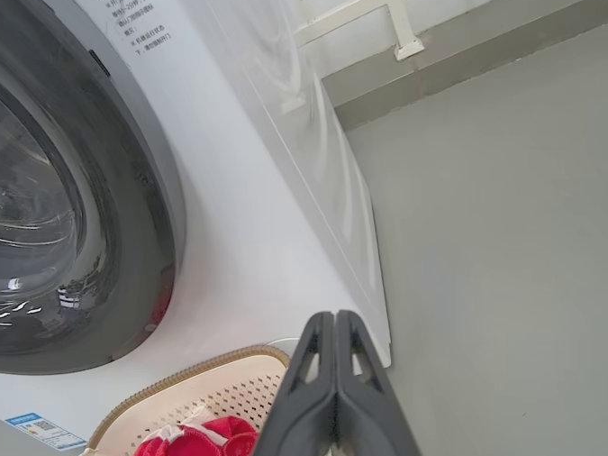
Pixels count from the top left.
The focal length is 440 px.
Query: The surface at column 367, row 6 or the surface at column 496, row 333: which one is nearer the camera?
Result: The surface at column 496, row 333, I think.
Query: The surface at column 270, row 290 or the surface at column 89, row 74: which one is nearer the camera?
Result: The surface at column 89, row 74, I think.
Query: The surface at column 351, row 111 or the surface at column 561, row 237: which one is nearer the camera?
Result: The surface at column 561, row 237, I think.
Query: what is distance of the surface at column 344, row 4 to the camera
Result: Approximately 40.8 inches.
